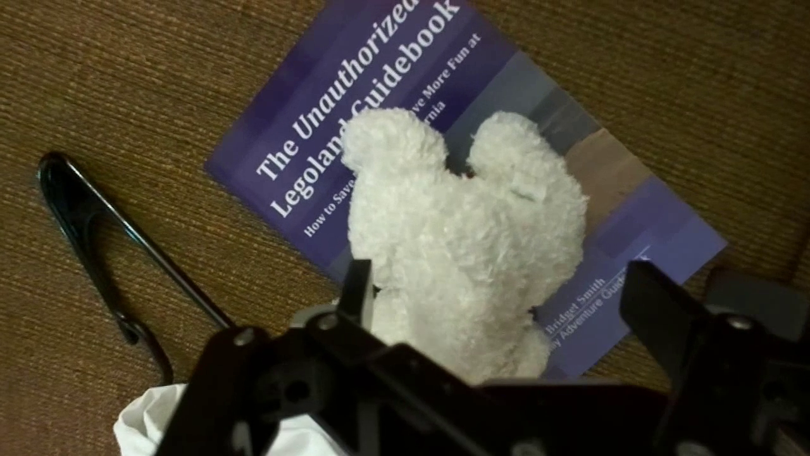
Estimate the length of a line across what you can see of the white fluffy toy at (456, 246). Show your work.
Physical size ~ 10.4 cm
Opposite edges: (349, 243), (583, 251)
Size in pixels = sqrt((583 - 349)**2 + (251 - 243)**2) = 234 px
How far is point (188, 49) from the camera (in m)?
0.248
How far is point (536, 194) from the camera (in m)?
0.193
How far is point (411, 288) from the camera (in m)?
0.195
